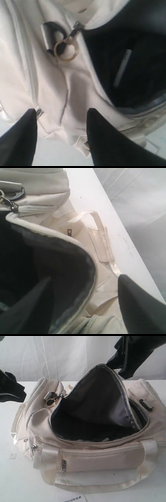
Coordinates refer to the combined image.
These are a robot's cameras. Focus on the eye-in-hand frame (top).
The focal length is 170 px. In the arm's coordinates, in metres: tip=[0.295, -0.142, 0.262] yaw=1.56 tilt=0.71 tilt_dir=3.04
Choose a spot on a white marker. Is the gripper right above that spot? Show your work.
White marker: pixel (121, 69)
Going straight down, the gripper lands at: (52, 129)
Offset right in the picture ≈ 0.156 m
Offset up in the picture ≈ 0.132 m
Picture right, in the arm's axes = (cos(yaw), sin(yaw)) = (cos(1.56), sin(1.56)) = (0.011, 1.000)
Picture up, in the arm's axes = (-sin(yaw), cos(yaw)) = (-1.000, 0.011)
Move = offset right · picture right + offset up · picture up = 0.156 · (0.011, 1.000) + 0.132 · (-1.000, 0.011) = (-0.130, 0.157) m
New position = tip + move = (0.295, -0.142) + (-0.130, 0.157) = (0.165, 0.015) m
Length of the move = √((-0.130)² + 0.157²) = 0.204 m
Lined up (within 0.02 m)? 0.204 ≥ 0.02, so no
